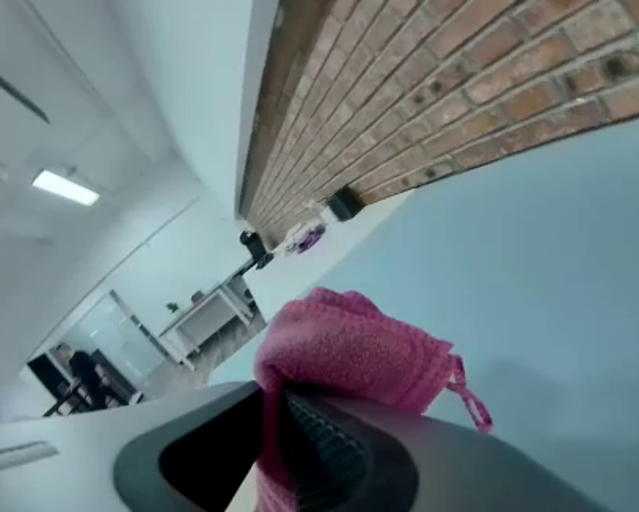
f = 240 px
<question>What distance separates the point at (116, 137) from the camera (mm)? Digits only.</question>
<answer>2349</answer>
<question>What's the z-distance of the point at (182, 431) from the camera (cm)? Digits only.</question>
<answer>5.2</answer>
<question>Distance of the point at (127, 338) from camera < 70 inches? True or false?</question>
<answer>false</answer>
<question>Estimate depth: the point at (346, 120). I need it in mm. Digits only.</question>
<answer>727</answer>
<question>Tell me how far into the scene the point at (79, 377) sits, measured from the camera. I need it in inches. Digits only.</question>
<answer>86.1</answer>
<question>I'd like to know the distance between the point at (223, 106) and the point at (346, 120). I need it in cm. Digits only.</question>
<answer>65.8</answer>
